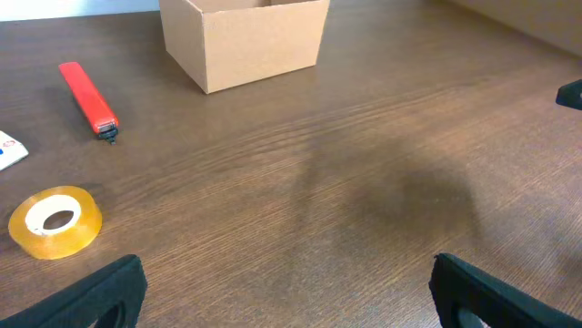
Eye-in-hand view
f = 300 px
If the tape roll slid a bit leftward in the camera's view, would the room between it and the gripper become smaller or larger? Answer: larger
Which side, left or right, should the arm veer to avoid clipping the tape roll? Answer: right
